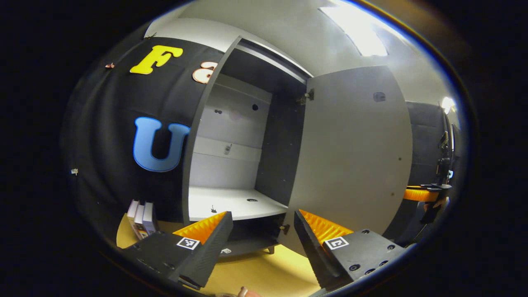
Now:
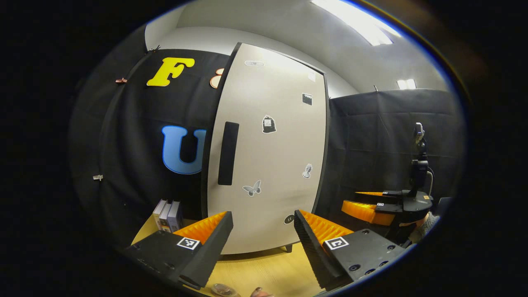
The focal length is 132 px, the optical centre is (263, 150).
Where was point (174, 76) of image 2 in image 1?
[158, 64]
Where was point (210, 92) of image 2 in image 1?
[192, 85]
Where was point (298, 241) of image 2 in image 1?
[280, 242]
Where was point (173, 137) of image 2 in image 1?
[145, 130]
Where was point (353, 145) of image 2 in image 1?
hidden
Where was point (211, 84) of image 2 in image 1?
[194, 77]
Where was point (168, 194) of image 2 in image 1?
[139, 194]
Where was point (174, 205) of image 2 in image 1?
[147, 206]
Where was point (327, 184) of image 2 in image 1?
hidden
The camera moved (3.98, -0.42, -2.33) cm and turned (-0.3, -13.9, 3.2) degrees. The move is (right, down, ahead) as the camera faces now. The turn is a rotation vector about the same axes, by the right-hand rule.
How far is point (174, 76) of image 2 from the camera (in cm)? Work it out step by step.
In image 1: (158, 64)
Lens distortion: too large to triangulate
Depth ≈ 58.3 cm
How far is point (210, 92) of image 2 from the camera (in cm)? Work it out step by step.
In image 1: (192, 85)
Lens distortion: too large to triangulate
Depth ≈ 71.3 cm
